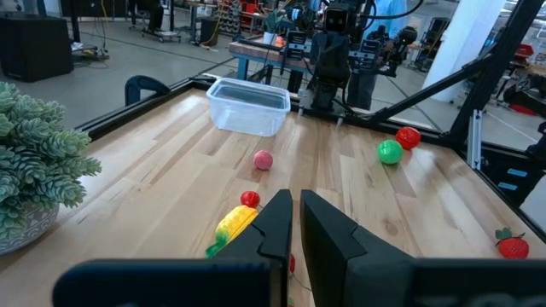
Measured at the fingertips, my distance to the pink ball located at column 262, row 159 is 34.9cm.
